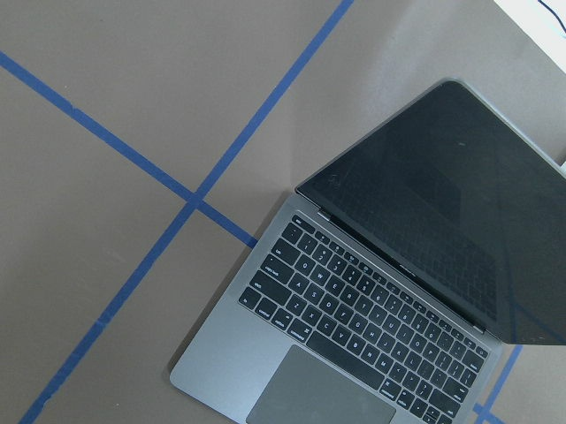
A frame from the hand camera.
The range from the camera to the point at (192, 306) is thirty-eight centimetres.
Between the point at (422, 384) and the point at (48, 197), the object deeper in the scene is the point at (422, 384).
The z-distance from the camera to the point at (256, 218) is forty centimetres.
